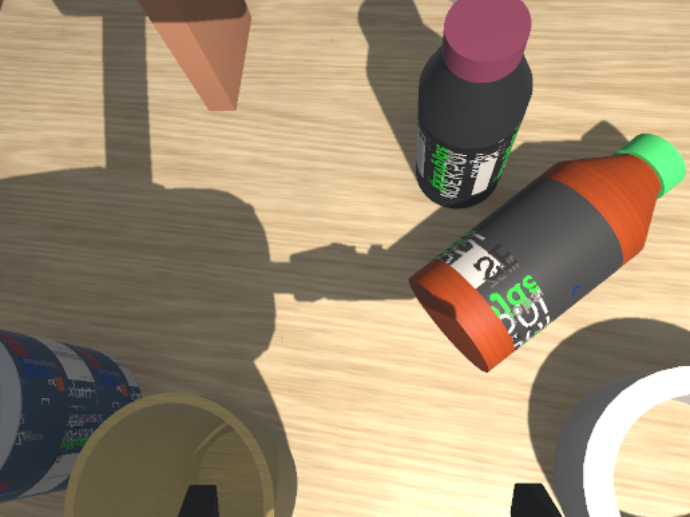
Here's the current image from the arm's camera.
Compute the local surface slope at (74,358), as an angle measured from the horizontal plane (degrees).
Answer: 90
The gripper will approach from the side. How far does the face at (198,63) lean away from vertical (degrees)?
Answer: 0
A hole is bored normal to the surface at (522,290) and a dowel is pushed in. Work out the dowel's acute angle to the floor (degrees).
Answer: 69
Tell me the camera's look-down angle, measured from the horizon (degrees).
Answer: 73
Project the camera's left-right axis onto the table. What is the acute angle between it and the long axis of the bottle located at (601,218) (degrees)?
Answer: 38
